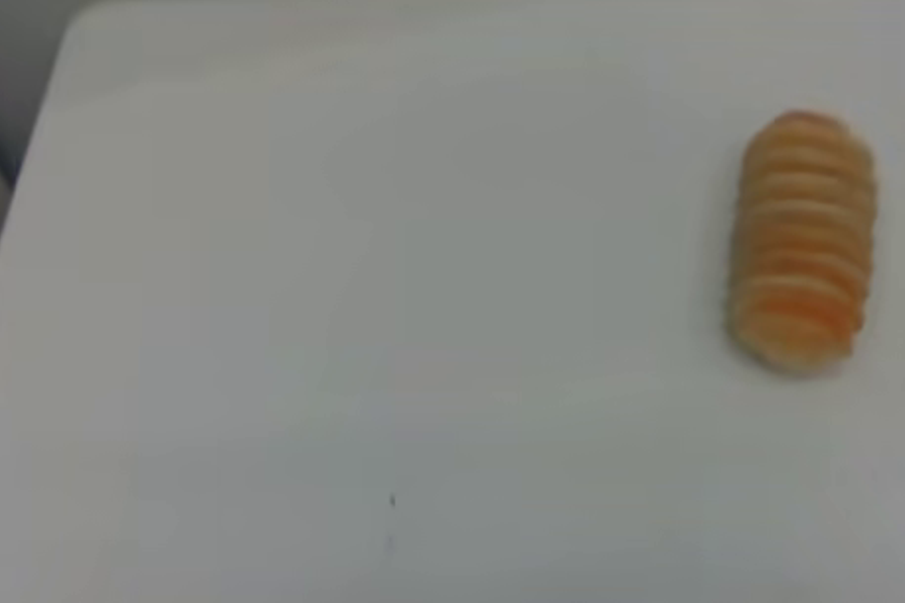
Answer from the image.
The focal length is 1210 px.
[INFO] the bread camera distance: 0.565 m
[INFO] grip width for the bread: 0.063 m
